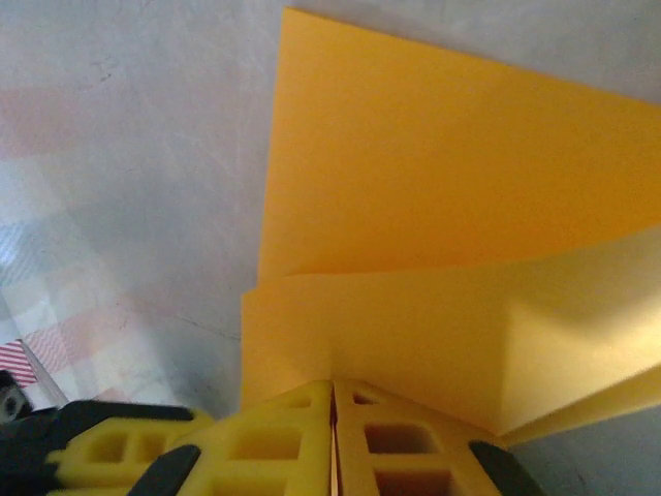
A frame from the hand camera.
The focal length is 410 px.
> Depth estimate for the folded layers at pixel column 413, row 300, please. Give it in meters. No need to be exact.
Somewhere near 0.07 meters.
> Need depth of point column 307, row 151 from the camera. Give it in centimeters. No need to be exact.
About 7 centimeters from the camera.
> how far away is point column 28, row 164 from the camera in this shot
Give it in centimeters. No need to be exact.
Approximately 21 centimeters.
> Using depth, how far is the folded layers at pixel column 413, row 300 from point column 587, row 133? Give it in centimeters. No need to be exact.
Approximately 4 centimeters.
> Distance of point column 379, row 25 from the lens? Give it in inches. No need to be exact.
Somewhere near 2 inches.
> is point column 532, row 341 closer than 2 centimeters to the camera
no
